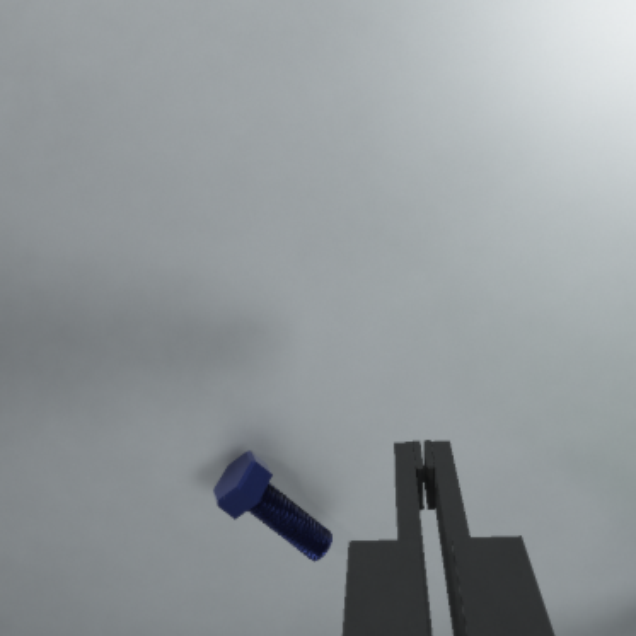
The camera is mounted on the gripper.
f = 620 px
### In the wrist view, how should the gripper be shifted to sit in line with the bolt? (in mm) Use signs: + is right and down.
-63, 81

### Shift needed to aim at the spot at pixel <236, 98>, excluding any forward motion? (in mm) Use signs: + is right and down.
-66, -105

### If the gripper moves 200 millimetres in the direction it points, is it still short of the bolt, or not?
no

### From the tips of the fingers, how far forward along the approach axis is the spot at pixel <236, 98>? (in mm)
76

